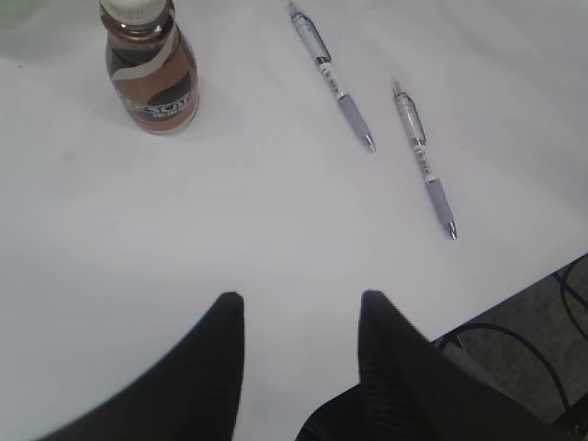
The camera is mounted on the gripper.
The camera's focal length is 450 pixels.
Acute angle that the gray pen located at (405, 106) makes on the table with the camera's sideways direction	70°
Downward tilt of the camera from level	78°
